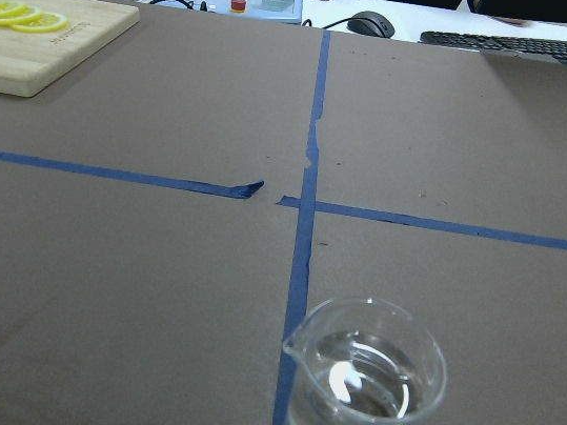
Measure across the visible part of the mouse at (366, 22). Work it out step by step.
Actual span ≈ 8.9 cm
Edge pixels: (350, 20), (392, 26)
Span in pixels = sqrt((392 - 350)^2 + (26 - 20)^2) = 42 px
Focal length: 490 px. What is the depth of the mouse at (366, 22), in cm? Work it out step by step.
Distance from the camera = focal length * actual span / span in pixels = 490 * 8.9 / 42 = 103.8 cm
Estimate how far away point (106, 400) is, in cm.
19.9
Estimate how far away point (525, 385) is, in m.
0.23
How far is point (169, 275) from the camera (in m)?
0.26
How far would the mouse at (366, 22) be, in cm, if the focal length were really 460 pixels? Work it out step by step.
Distance from the camera = focal length * actual span / span in pixels = 460 * 8.9 / 42 = 97.5 cm
